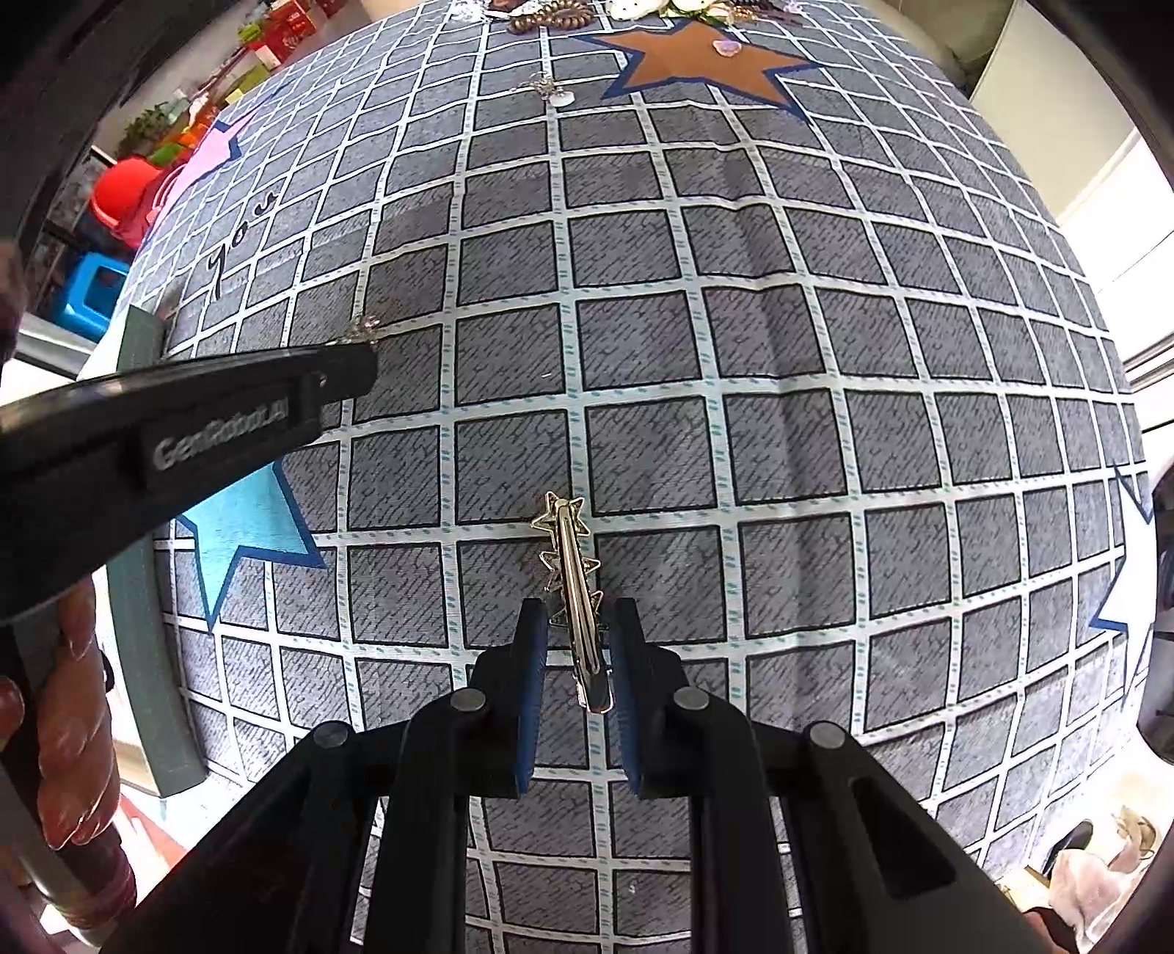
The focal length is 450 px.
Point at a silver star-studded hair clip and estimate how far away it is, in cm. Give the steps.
Location: (569, 568)
Edges: (554, 492), (601, 713)
Size in pixels = √((601 - 554)² + (713 - 492)²) = 226 px
Physical size ≈ 6.7 cm
Distance = focal length × physical size / size in pixels = 450 × 6.7 / 226 = 13.3 cm
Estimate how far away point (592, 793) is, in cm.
12.3
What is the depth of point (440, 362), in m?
0.15
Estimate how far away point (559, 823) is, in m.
0.12
